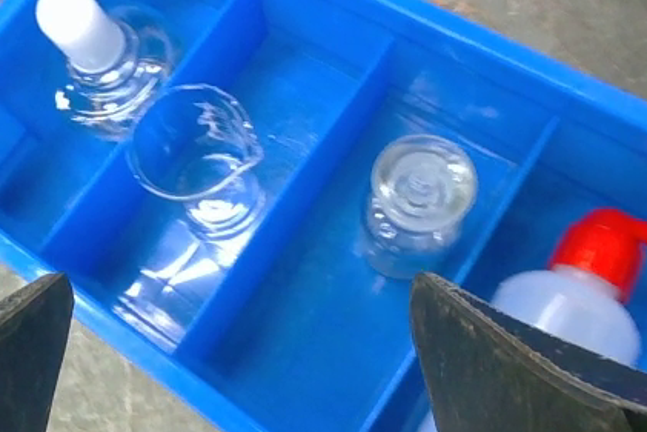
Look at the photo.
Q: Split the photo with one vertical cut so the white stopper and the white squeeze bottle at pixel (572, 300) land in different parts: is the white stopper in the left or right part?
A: left
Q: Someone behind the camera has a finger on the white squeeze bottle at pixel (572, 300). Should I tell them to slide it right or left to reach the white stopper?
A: left
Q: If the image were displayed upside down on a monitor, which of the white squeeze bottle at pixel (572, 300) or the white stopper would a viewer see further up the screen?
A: the white squeeze bottle
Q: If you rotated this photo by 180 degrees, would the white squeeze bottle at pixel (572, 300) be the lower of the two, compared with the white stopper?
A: no
